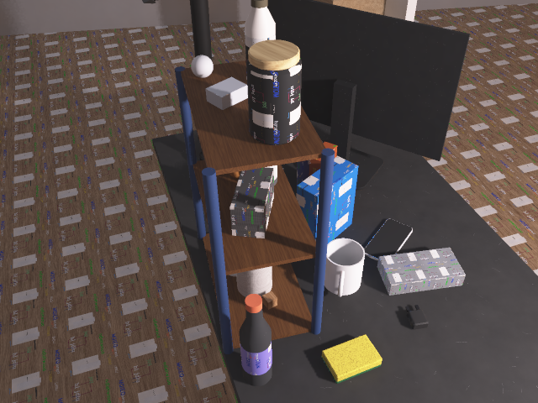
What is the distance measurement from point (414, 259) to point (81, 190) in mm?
1995

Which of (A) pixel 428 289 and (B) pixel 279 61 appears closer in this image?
(B) pixel 279 61

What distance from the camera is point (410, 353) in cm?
112.9

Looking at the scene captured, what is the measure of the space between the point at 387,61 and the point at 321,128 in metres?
0.46

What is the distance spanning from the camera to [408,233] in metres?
1.39

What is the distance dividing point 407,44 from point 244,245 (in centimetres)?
64.4

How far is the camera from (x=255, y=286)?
1206 mm

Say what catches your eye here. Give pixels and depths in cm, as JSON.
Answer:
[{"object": "ball", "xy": [202, 66], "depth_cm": 103.1}, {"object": "mug", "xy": [343, 274], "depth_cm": 118.5}]

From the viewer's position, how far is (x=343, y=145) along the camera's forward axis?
1.54 metres

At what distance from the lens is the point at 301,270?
1308 millimetres

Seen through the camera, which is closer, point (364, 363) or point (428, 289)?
point (364, 363)

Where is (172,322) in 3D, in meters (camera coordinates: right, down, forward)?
(-0.380, 0.479, 2.140)

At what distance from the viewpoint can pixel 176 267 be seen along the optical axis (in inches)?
93.03

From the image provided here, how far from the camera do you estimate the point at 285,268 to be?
1302 mm

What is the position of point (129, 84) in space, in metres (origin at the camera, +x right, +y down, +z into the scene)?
(-0.927, -0.781, 3.614)

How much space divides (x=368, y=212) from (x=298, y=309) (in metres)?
0.39

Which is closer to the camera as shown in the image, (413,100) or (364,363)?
(364,363)

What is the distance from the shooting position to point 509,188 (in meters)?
2.74
